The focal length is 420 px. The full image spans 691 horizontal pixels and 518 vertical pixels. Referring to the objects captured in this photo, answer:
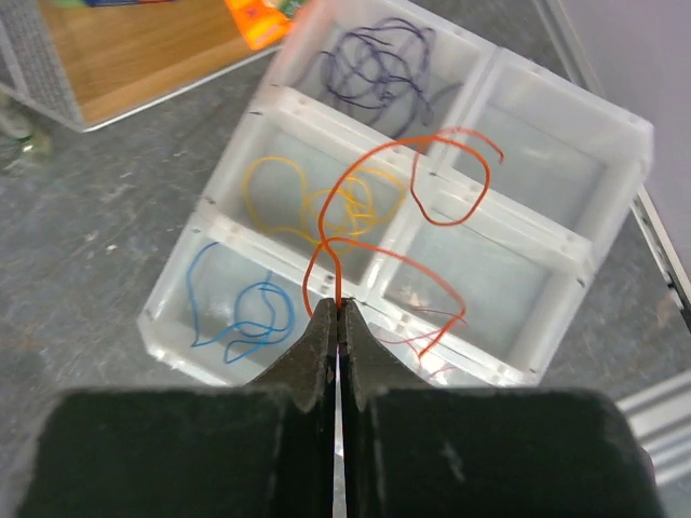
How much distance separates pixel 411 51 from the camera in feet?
1.28

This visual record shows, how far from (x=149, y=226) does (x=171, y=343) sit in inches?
5.36

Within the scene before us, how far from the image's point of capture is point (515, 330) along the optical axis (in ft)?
1.37

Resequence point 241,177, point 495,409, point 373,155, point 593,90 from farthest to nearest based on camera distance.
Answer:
point 593,90 → point 241,177 → point 373,155 → point 495,409

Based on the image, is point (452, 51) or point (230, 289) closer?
point (452, 51)

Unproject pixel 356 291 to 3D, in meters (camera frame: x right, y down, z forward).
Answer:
(0.011, 0.026, 0.346)

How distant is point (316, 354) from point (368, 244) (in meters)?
0.33

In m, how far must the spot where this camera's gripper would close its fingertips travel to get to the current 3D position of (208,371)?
0.24

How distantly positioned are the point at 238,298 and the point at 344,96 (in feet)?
0.75

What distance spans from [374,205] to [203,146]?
7.30 inches

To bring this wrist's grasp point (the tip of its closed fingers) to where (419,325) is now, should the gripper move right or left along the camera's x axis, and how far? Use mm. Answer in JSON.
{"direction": "right", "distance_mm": 64}

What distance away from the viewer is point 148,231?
17.01 inches

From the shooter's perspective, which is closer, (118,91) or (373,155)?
(373,155)

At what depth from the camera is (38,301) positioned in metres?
0.43

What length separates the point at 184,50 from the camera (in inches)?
16.62

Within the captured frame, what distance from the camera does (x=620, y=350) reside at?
41.8 cm

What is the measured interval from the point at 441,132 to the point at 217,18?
25.9cm

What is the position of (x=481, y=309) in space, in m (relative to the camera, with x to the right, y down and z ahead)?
(0.137, 0.049, 0.419)

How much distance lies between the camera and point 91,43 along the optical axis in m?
0.42

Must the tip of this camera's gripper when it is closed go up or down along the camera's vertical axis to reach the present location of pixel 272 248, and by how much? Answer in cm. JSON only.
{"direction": "up", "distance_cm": 2.7}

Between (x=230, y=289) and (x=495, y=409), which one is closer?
(x=495, y=409)

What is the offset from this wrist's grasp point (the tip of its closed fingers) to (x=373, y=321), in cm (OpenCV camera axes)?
(2.6, 3.2, 19.7)

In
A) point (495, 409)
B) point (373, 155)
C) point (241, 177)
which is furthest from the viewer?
point (241, 177)

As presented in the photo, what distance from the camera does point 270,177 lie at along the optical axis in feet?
1.39

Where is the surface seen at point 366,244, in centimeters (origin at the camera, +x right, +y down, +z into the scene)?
(2.3, -1.5, 42.1)

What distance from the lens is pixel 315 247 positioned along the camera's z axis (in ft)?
1.39

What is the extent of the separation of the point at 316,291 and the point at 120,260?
0.23 m
